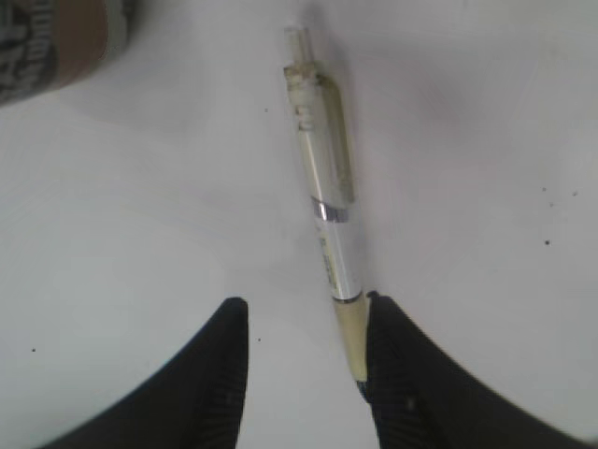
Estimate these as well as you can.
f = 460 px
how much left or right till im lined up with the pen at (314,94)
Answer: right 2 millimeters
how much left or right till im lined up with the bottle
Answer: left 57 millimeters
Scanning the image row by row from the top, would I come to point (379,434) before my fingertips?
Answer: no
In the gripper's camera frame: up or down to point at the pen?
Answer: up
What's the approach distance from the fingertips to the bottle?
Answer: approx. 9 millimeters
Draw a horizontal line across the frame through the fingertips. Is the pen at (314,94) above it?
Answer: yes
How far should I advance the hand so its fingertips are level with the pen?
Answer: approx. 45 millimeters
